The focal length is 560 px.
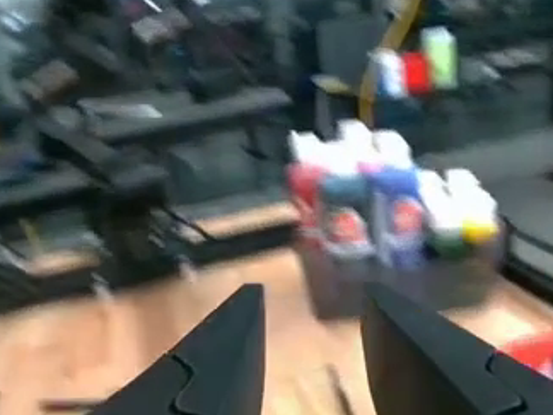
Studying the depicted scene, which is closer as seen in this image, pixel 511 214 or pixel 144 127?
pixel 144 127

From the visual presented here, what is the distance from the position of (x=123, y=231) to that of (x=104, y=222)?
0.082 ft

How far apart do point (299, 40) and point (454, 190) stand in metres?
3.45

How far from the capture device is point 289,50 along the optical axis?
3826mm

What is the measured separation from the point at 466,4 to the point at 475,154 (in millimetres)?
1047

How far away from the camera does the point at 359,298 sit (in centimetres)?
53.1

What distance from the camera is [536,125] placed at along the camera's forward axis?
13.537 ft

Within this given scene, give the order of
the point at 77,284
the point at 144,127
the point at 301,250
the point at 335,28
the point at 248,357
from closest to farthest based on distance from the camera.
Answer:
the point at 248,357 → the point at 301,250 → the point at 77,284 → the point at 144,127 → the point at 335,28

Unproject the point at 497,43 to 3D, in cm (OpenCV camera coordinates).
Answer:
(157.4, -116.9, 395.9)

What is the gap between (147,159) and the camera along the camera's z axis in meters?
0.69

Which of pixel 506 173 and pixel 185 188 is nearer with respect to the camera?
pixel 506 173

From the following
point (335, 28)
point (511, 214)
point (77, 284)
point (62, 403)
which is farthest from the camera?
point (335, 28)

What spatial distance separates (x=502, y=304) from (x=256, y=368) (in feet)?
1.63

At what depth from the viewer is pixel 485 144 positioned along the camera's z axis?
4.08 meters

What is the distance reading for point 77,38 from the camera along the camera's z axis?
52.6cm

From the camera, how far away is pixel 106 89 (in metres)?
0.54

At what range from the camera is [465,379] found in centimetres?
6.7

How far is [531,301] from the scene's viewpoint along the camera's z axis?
1.731ft

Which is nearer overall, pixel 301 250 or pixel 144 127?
pixel 301 250

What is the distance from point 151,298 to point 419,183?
34.0 cm

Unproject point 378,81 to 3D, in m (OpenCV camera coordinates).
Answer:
(0.424, -0.530, 2.331)

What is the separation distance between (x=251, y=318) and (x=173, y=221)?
68.5 centimetres

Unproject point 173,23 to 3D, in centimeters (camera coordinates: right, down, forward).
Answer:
(-10.5, -18.7, 56.1)
